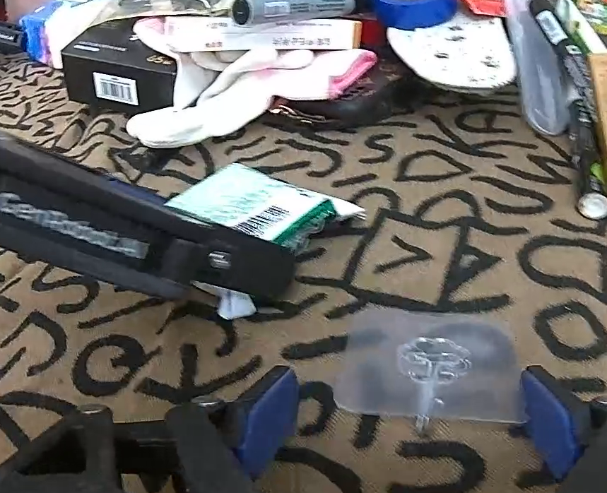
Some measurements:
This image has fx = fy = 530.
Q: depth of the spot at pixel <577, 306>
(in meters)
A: Approximately 0.175 m.
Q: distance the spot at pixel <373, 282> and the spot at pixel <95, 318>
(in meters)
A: Approximately 0.116 m.
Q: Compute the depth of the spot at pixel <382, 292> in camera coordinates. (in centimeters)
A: Approximately 19.6 cm.
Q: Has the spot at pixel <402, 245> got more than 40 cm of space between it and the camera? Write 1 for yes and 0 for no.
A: 0
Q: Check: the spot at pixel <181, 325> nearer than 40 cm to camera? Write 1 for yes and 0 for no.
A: 1
